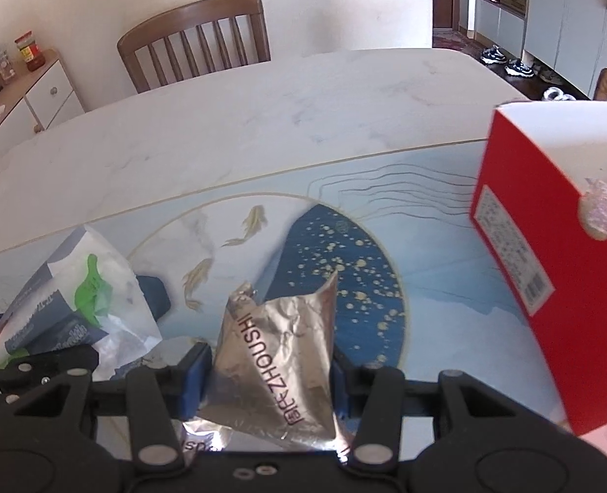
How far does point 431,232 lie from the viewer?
0.947 feet

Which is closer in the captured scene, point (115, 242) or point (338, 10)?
point (115, 242)

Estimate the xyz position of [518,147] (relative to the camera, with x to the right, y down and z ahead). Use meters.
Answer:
(0.141, -0.065, 0.202)

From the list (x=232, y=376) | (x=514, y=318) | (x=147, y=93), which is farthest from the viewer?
(x=147, y=93)

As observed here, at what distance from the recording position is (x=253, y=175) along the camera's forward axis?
356mm

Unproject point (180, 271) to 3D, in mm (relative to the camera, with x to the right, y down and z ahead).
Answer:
(-101, 20, 289)

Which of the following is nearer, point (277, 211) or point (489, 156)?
point (489, 156)

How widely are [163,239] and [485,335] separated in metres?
0.28

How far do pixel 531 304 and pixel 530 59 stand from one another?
2576mm

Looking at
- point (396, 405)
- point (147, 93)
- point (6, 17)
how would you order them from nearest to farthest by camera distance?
point (396, 405)
point (147, 93)
point (6, 17)

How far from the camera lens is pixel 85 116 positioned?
1.714ft

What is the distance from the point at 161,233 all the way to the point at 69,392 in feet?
0.87

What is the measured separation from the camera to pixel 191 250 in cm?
30.1

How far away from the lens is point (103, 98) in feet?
3.52

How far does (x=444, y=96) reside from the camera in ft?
1.40

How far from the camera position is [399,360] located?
0.23 meters

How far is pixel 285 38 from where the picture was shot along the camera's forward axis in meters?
1.07

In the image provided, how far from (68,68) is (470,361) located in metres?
1.34

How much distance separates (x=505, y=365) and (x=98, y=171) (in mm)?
471

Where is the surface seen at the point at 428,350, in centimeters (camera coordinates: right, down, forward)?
(8.4, 6.8, 22.7)

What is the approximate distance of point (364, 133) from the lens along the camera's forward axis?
384 mm

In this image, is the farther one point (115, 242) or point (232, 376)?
point (115, 242)

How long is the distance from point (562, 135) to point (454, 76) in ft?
0.89
